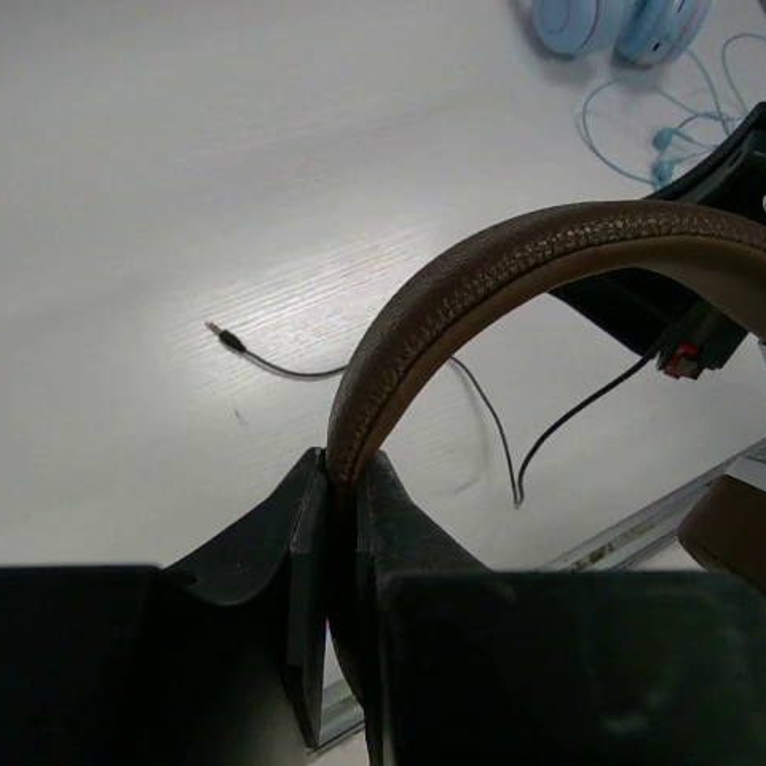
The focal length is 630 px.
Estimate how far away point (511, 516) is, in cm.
45.8
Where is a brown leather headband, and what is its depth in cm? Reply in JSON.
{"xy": [746, 270], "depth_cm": 13.1}
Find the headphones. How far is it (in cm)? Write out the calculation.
Position in the image: (650, 32)
Edges: (536, 33), (696, 33)
Apparent size = 696 − 536 = 160 px
True size ≈ 13.8 cm
Depth = focal length × true size ÷ apparent size = 630 × 13.8 ÷ 160 = 54.3 cm
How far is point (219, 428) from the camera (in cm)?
42.5
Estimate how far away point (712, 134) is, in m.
0.59
